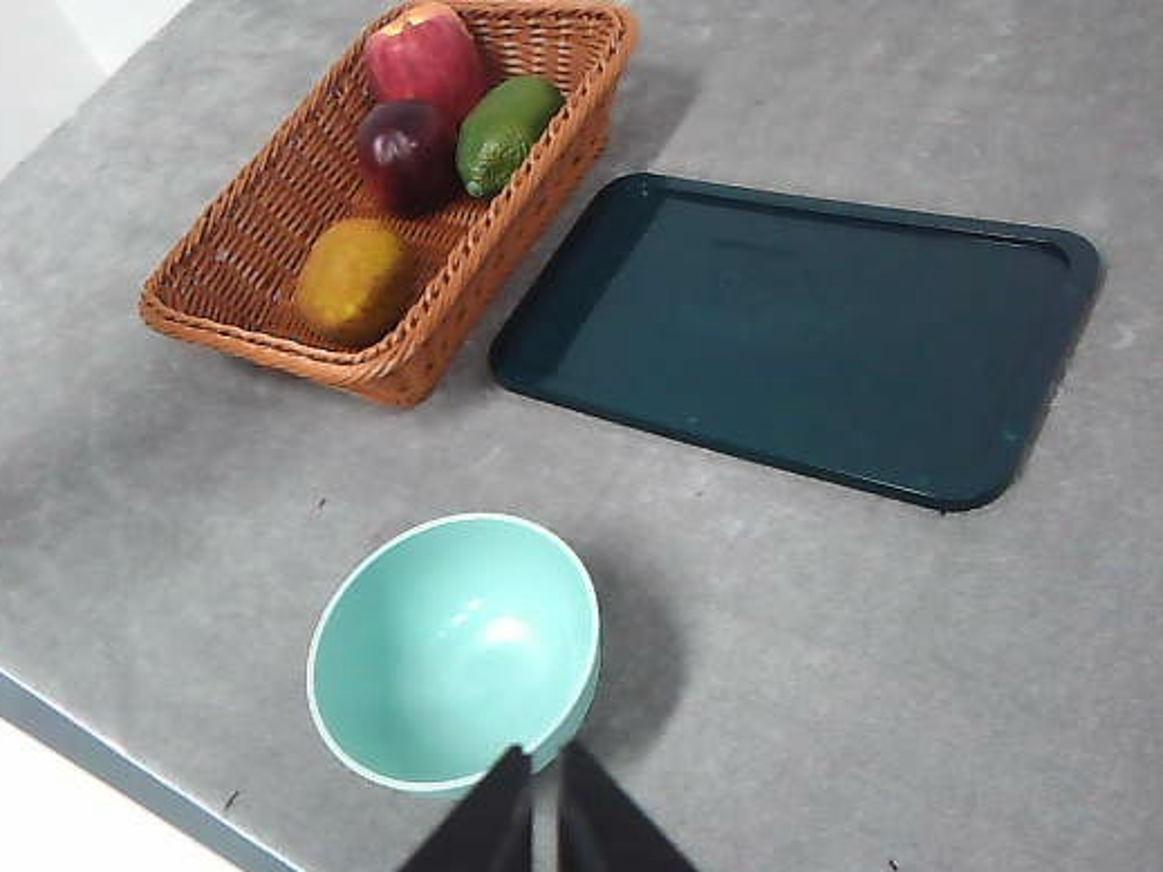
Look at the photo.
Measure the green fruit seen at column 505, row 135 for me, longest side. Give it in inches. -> Maybe 2.9in.
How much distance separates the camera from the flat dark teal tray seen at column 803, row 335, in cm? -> About 49.1cm from the camera.
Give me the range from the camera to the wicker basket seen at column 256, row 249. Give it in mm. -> The camera is 605mm from the wicker basket seen at column 256, row 249.
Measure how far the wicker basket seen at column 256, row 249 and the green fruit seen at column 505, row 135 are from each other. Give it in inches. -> ~6.5in
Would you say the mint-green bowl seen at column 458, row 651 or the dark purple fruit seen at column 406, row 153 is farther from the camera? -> The dark purple fruit is more distant.
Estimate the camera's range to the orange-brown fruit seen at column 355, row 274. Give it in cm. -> Depth: 53.2cm.
